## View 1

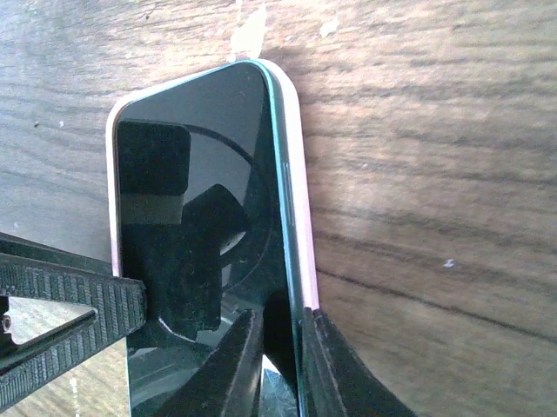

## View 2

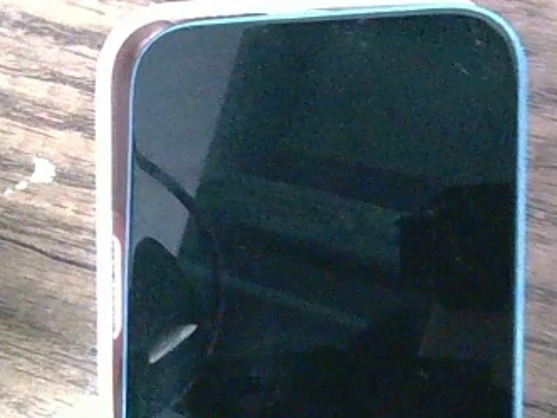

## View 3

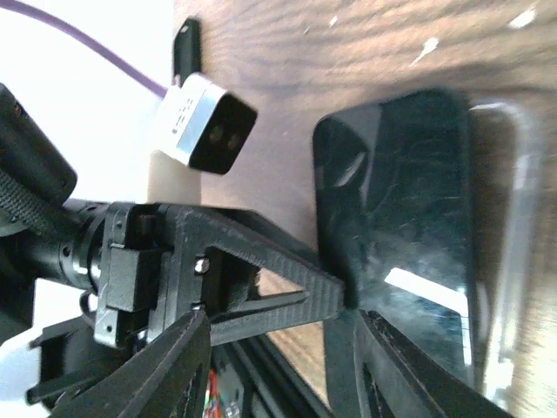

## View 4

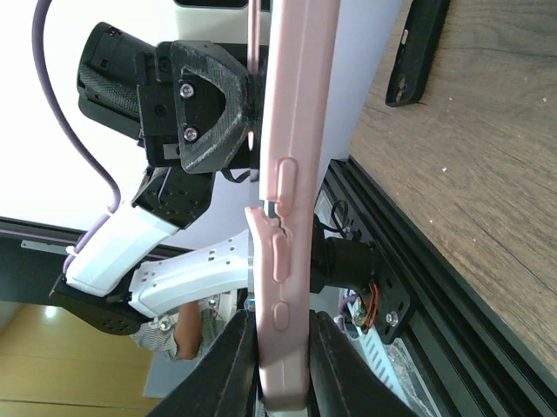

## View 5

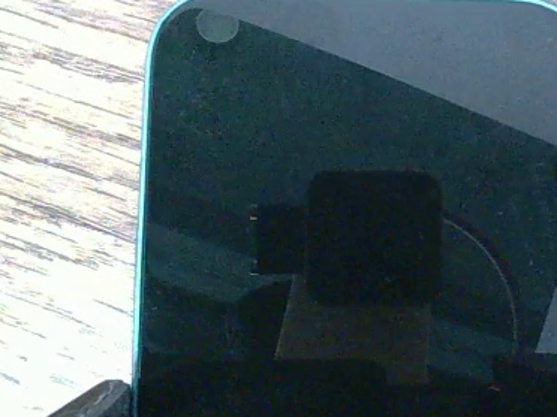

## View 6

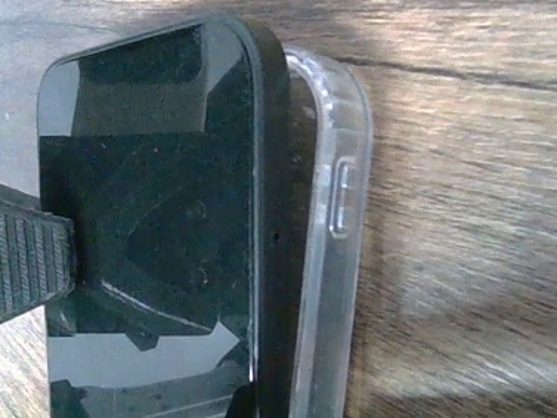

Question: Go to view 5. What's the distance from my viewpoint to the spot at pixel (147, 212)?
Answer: 9.6 centimeters

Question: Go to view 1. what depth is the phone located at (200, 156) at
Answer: 11.0 centimeters

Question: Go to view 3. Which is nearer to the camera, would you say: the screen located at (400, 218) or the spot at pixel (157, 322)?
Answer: The screen located at (400, 218)

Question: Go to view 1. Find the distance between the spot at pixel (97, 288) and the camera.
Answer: 10.6 centimeters

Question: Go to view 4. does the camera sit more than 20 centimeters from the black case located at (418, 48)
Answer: Yes

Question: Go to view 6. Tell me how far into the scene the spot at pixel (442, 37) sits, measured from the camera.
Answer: 8.4 centimeters

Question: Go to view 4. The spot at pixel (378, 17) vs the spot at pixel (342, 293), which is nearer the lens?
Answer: The spot at pixel (342, 293)

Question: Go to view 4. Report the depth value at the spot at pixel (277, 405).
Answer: 8.2 centimeters

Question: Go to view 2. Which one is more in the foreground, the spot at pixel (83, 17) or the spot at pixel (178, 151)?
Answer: The spot at pixel (178, 151)

